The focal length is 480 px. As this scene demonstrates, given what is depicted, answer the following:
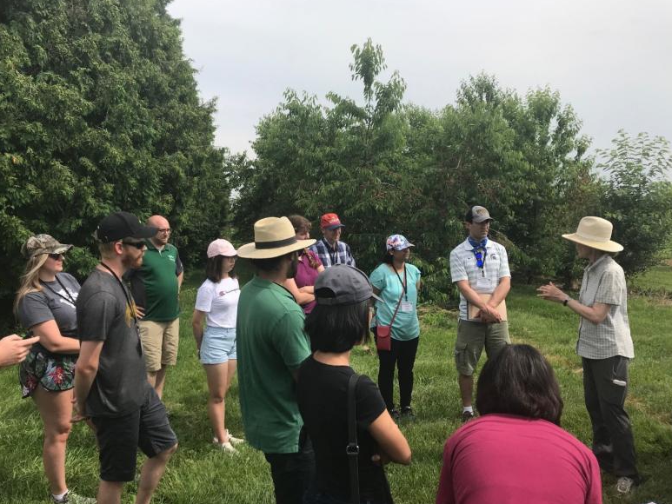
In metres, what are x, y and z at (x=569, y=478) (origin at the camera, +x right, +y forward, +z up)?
(0.74, 1.53, -0.72)

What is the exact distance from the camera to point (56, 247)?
3282mm

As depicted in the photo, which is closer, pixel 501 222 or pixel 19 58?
pixel 19 58

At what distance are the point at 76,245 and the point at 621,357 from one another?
1418 centimetres

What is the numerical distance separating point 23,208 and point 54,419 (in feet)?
36.3

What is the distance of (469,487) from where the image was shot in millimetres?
1561

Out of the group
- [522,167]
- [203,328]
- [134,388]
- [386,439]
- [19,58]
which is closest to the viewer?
[386,439]

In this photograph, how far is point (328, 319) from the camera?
1.92m

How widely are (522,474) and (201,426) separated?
4.13 m

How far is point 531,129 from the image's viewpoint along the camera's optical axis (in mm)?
18729

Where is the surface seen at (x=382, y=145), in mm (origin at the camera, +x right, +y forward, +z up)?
(1428, 14921, 3300)

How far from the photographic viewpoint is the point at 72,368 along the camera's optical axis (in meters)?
3.29

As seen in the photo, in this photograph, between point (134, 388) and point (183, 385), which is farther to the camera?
point (183, 385)

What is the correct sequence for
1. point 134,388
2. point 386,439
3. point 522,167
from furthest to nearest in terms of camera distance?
point 522,167 > point 134,388 > point 386,439

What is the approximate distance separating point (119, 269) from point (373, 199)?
11.5 metres

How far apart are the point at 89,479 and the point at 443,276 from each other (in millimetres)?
10824

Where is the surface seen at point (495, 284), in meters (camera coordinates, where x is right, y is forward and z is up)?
(1.60, 4.83, -0.33)

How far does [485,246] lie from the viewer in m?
4.85

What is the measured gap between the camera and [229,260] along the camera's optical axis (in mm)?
4410

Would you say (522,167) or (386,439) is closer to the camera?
(386,439)

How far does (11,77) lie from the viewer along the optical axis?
11126mm

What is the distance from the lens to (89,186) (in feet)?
42.5

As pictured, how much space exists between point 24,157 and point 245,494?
1115 cm
